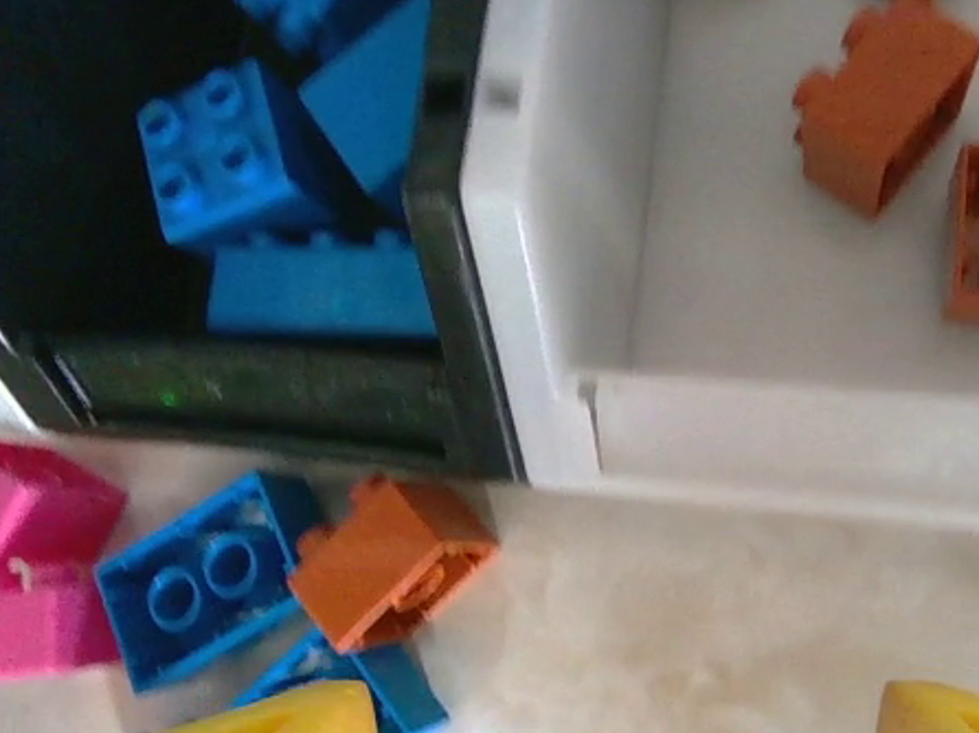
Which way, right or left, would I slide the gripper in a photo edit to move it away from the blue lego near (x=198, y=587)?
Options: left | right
right
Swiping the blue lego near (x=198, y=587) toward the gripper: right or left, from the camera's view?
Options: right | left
right
